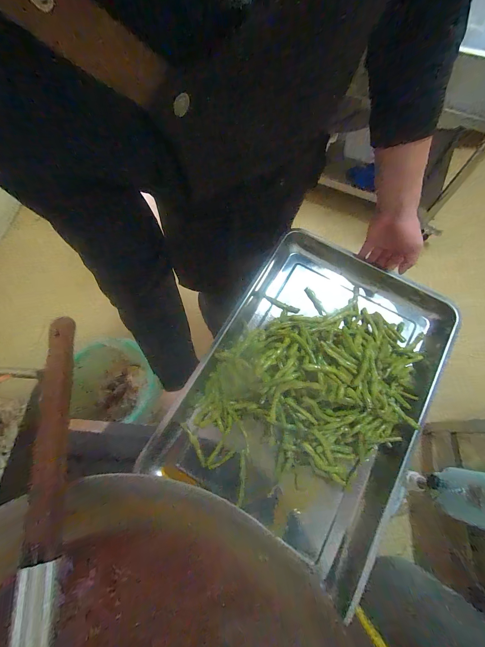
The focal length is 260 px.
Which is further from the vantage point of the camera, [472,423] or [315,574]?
[472,423]

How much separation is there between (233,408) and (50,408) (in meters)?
0.667

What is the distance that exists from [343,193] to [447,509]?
0.613 meters

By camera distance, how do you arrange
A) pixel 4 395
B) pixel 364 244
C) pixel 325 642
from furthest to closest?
pixel 4 395, pixel 364 244, pixel 325 642

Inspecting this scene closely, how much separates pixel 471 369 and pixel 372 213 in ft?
2.371

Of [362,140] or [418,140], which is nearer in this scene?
[418,140]

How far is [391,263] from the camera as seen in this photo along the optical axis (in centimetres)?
52.5

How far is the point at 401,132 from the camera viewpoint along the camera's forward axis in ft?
1.245

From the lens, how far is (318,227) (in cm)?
53.8

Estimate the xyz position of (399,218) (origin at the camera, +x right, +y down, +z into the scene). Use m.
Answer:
(0.266, -0.179, 0.441)

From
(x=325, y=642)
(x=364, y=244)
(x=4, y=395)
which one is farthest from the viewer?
(x=4, y=395)

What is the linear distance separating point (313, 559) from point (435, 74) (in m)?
0.691

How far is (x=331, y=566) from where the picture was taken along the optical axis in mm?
398

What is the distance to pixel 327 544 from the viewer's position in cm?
41.3

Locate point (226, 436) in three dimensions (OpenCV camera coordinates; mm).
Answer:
(-29, 208, 478)

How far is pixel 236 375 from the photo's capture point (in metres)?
0.485

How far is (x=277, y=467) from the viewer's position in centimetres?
46.3

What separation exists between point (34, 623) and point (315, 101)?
0.729m

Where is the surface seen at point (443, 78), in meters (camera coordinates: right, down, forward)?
(0.251, -0.306, 0.325)

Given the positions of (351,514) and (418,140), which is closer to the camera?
(418,140)

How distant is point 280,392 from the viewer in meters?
0.425

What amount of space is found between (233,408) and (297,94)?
54.2 cm

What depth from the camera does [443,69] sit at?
0.316m
